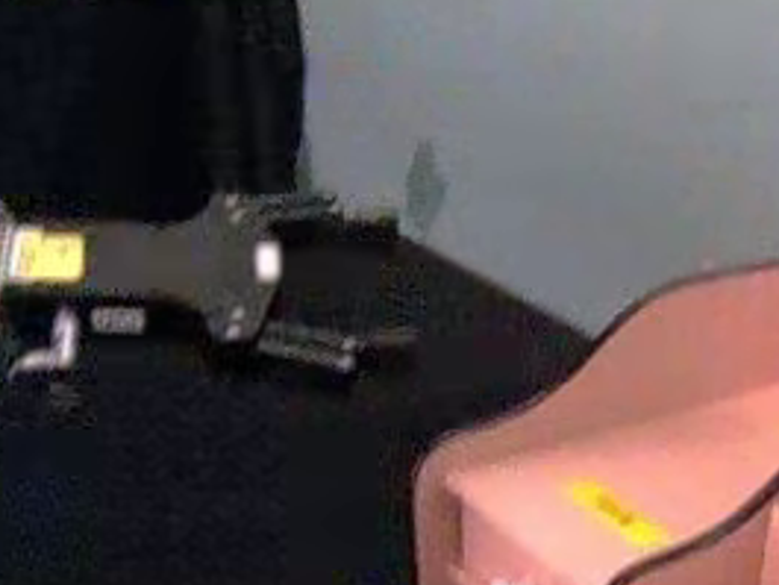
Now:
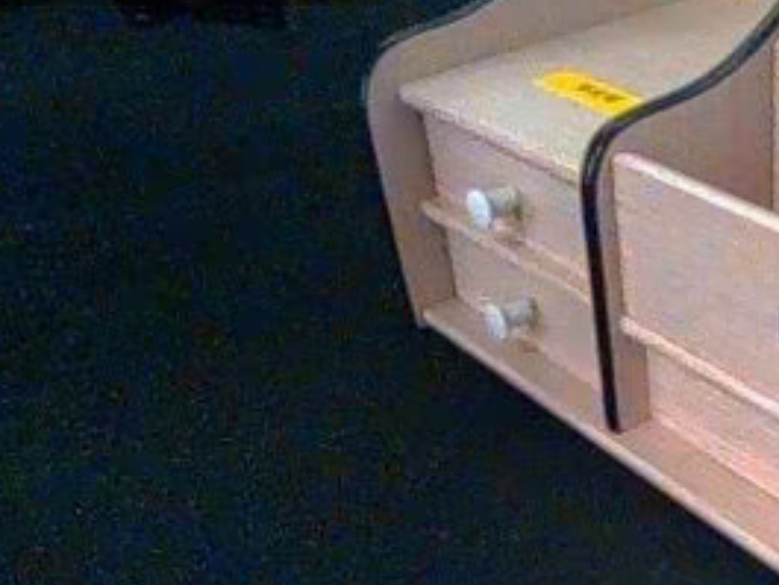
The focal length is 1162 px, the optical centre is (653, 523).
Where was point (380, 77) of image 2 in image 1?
[430, 464]
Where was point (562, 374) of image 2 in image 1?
out of view
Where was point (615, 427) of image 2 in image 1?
out of view
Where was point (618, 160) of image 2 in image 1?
out of view
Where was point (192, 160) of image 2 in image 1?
[235, 448]
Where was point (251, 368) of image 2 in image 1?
out of view
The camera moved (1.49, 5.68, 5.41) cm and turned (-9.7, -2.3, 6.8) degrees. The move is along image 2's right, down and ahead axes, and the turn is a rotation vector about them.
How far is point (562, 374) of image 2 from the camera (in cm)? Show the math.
Match in image 1: out of view, so can't triangulate
Estimated depth ~ 36.6 cm
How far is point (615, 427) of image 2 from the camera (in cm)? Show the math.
Match in image 1: out of view, so can't triangulate
Estimated depth ~ 33.9 cm
